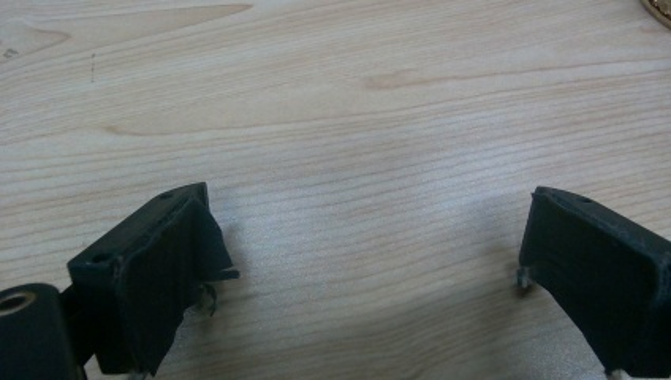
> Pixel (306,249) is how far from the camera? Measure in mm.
99 millimeters
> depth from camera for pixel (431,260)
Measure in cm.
9.8 centimeters
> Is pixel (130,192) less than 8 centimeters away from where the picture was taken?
no
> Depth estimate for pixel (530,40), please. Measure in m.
0.136 meters
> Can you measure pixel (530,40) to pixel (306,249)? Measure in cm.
12.2 centimeters
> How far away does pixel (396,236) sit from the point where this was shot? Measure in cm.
10.0 centimeters
